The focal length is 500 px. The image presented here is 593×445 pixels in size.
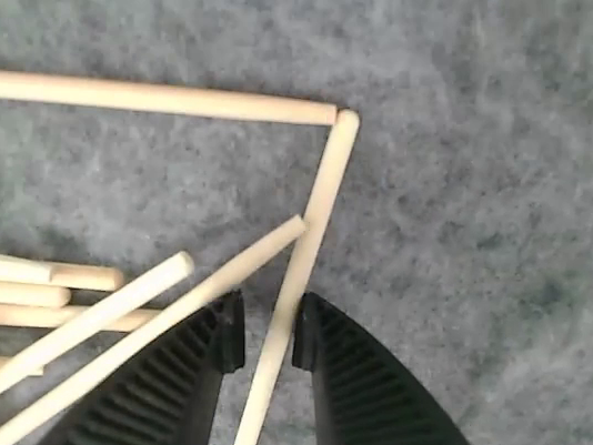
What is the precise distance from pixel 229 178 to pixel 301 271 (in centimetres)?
2.9

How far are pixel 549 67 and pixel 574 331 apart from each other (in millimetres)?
65

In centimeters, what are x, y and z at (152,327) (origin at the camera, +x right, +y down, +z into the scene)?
(-3.5, 2.6, 12.2)

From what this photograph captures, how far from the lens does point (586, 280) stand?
0.415ft

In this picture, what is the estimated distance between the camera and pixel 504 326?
129mm

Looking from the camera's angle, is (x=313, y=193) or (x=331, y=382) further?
(x=313, y=193)

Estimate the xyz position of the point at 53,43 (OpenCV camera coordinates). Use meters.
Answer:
(-0.053, -0.039, 0.107)

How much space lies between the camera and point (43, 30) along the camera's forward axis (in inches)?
4.20

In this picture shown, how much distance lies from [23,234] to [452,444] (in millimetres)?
102

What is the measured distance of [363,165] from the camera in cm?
11.7

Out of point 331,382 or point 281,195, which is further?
point 281,195

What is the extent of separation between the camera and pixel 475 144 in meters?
0.117

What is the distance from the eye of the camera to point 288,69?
0.111 metres

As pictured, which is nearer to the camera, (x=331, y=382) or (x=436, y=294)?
(x=331, y=382)

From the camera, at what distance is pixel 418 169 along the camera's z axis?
4.65 inches

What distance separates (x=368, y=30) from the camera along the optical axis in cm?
10.9

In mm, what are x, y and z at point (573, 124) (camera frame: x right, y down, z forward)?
(62, -22, 117)

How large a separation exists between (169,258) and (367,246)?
48 mm

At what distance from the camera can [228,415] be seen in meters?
0.133

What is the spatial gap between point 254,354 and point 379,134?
0.206ft

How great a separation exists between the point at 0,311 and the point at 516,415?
133mm
